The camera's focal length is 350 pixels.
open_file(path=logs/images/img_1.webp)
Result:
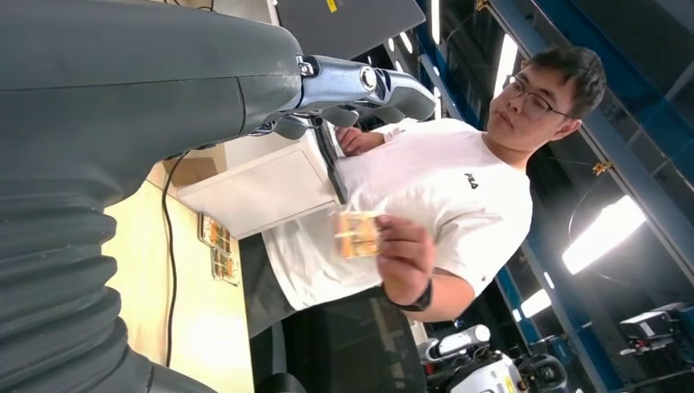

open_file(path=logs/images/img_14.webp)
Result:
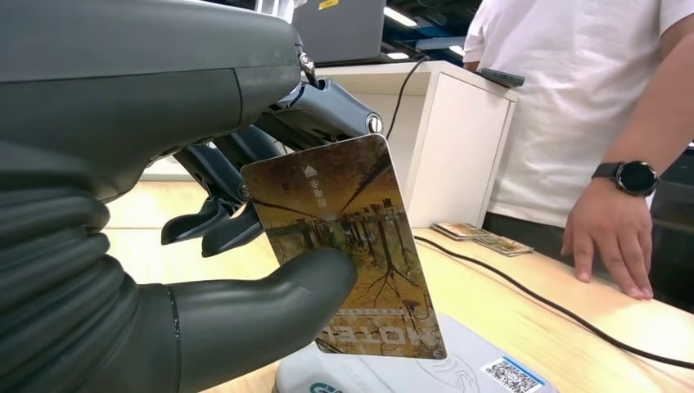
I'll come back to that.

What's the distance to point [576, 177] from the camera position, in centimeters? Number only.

56

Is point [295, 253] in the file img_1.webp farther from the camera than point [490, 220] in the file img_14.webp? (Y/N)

Y.

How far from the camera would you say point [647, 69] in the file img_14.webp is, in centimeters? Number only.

51

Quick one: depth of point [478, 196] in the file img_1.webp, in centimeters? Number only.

69

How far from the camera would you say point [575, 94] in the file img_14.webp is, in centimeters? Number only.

55

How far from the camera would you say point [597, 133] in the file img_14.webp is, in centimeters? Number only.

54

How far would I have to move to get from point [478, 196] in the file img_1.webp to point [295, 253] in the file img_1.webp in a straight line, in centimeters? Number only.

39

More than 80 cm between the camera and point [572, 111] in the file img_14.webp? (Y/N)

N.

